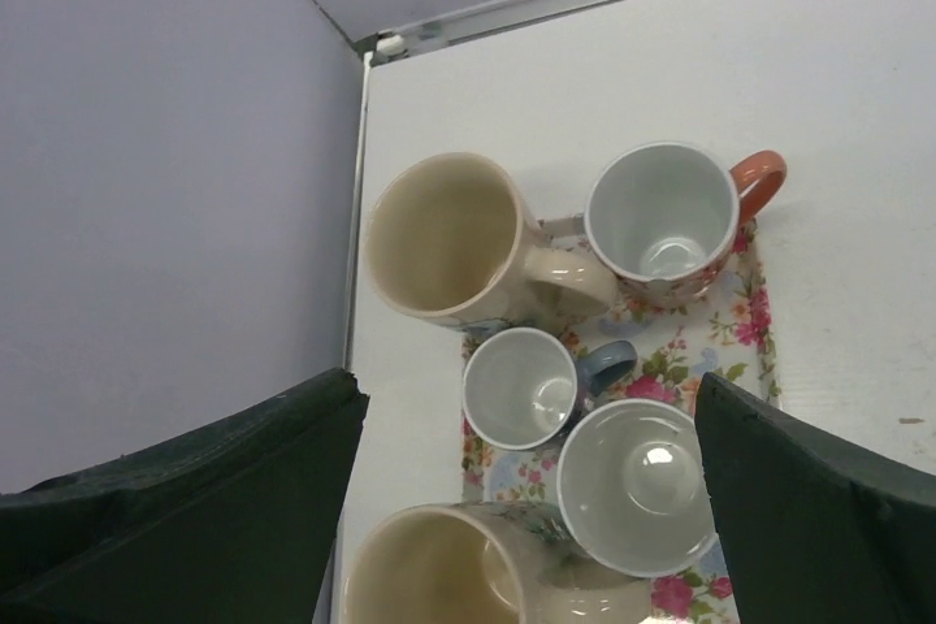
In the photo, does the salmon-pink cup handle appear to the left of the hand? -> no
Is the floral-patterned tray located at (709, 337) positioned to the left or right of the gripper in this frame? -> right
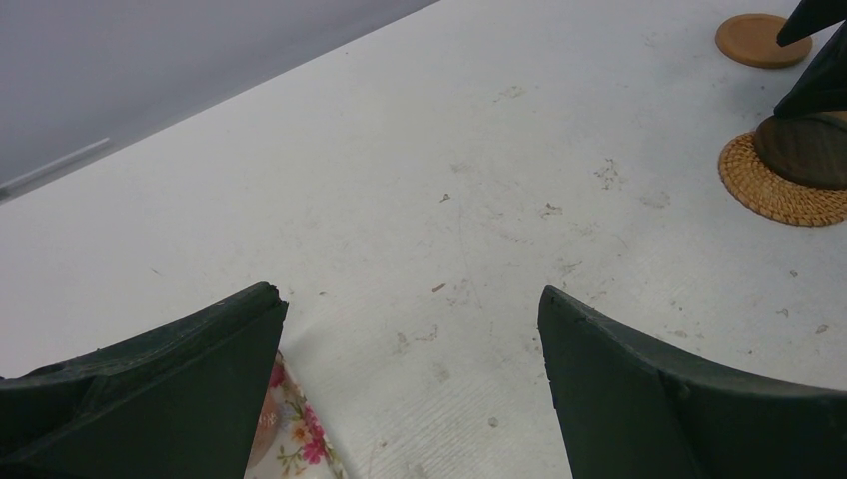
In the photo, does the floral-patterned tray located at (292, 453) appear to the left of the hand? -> yes
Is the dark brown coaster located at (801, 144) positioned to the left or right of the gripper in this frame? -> right
